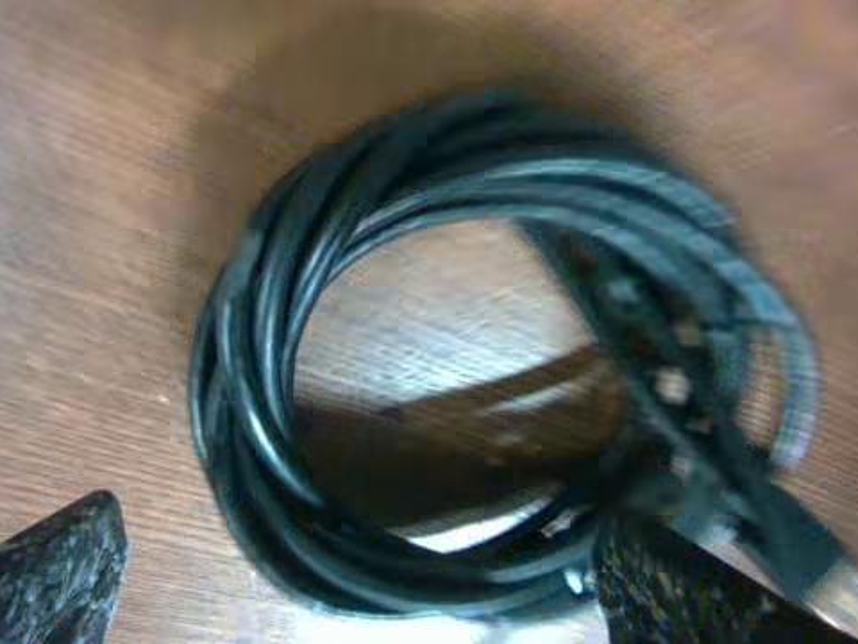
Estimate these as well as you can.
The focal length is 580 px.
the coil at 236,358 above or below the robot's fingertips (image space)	above
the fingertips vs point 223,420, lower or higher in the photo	lower
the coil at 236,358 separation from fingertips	4 cm
